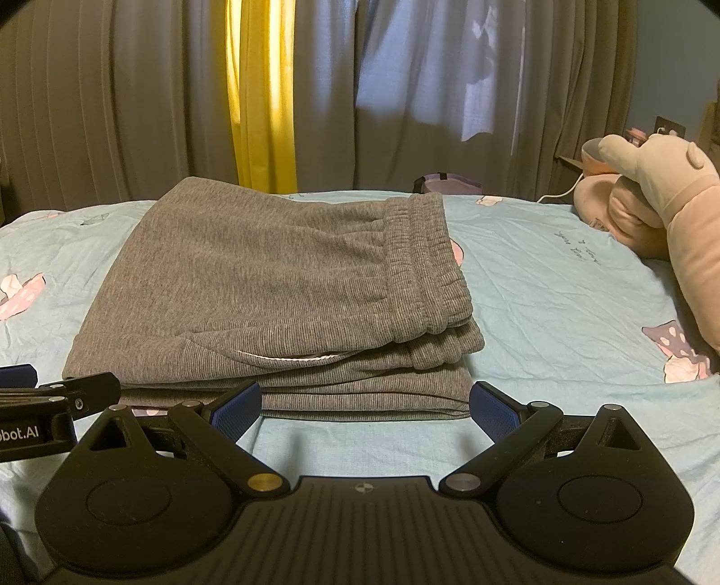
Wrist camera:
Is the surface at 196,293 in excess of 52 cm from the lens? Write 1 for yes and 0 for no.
0
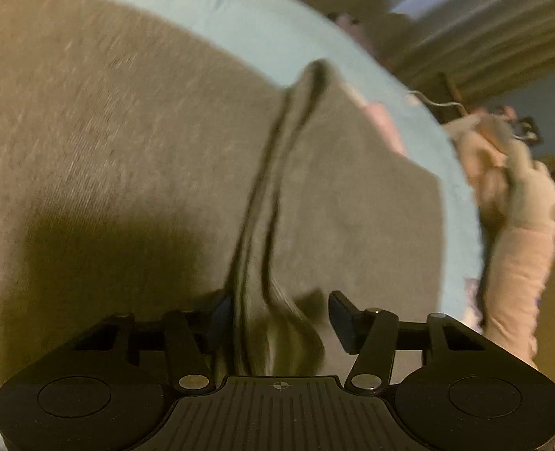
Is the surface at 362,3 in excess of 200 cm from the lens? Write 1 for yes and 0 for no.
0
